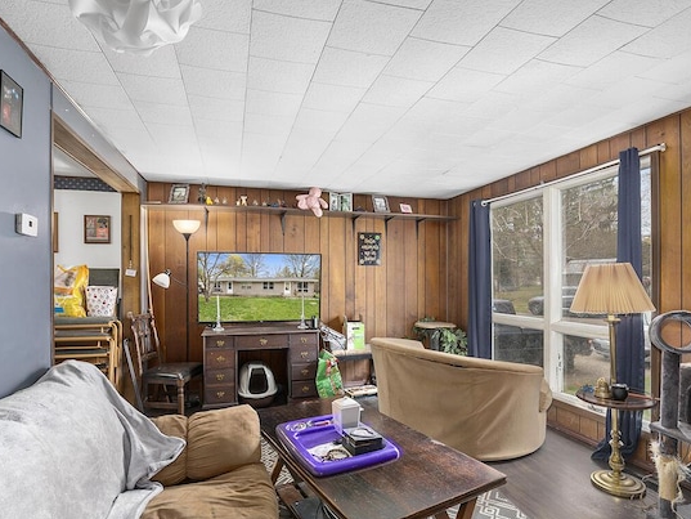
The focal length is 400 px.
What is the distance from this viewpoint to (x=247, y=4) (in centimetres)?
156

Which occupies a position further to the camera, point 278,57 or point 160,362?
point 160,362

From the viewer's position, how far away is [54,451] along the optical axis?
1267 mm

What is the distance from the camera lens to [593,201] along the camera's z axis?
3.38 meters

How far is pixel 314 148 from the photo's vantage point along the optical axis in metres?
3.25

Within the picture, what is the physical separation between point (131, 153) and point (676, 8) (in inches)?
140

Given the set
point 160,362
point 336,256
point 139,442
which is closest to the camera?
point 139,442

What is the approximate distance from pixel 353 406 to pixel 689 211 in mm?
2422

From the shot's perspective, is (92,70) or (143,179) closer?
(92,70)

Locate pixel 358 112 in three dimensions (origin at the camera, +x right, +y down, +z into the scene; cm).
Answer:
(8, -94, 257)

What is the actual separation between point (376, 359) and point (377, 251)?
6.70ft

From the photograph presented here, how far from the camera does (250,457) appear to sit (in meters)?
1.91

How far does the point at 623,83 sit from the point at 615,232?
138 cm

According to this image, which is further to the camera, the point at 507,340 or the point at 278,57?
the point at 507,340

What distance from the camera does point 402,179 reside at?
429 centimetres

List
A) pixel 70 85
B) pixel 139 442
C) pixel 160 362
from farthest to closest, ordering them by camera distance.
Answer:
pixel 160 362
pixel 70 85
pixel 139 442

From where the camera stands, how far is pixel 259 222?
461cm

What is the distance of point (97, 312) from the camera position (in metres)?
3.65

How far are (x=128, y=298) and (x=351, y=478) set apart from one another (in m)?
3.15

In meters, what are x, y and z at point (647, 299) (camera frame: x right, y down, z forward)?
(1.87, 0.25, 2.48)

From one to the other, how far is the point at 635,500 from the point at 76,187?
5238 mm

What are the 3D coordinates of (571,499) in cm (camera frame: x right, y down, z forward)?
(136, 144, 239)

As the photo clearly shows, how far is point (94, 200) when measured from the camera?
4080mm
